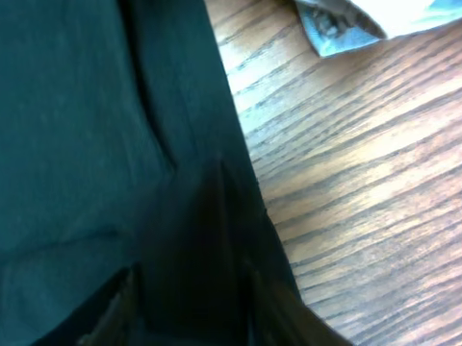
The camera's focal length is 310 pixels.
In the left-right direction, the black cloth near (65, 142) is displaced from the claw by 2.3 inches left.
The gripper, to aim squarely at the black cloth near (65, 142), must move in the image up.
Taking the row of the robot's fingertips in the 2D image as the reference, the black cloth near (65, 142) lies above it.
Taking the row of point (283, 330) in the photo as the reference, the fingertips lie above it.
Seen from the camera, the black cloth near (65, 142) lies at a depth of 5.5 inches.
